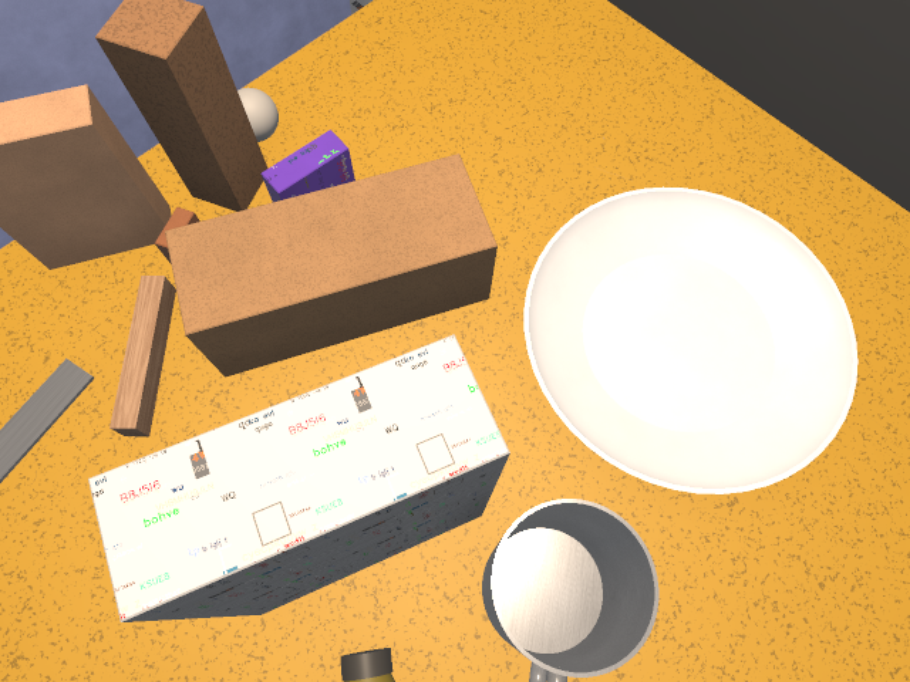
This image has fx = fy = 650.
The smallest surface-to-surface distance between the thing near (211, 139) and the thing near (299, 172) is 2.1 centimetres.
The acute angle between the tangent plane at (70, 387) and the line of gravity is 89 deg.
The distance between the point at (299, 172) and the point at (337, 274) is 11.5 centimetres.
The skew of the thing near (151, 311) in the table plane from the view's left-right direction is 90 deg.
